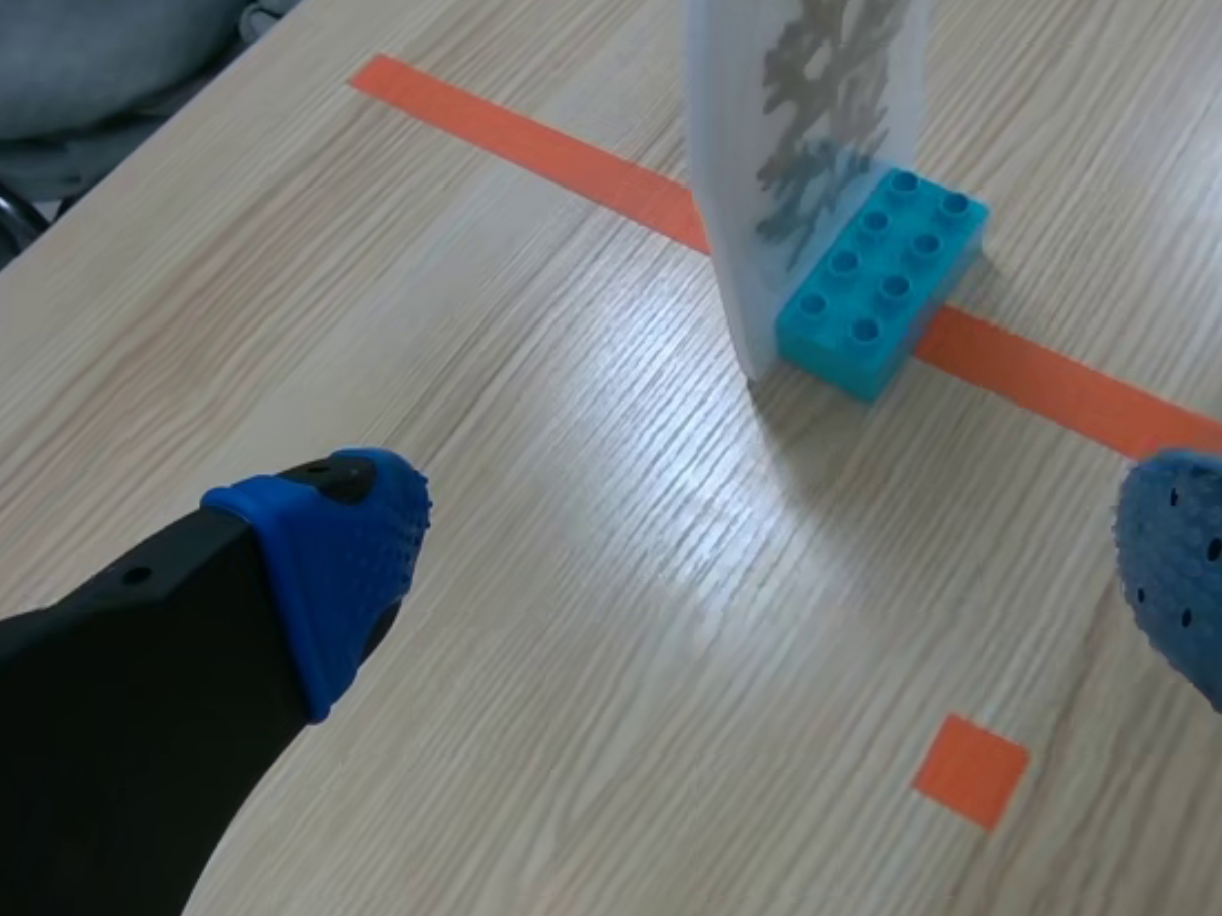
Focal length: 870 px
[request] What's the turquoise studded plastic brick at pixel (897, 262)'s width? Tell me briefly.
[reply] Around 1.3 inches, I'd say.
[request] how long the turquoise studded plastic brick at pixel (897, 262) is? Tell me briefly.
[reply] Roughly 2.6 inches at its longest.
[request] How far does the camera sit from the turquoise studded plastic brick at pixel (897, 262)? Tell me briefly.
[reply] Estimated at 9.6 inches.
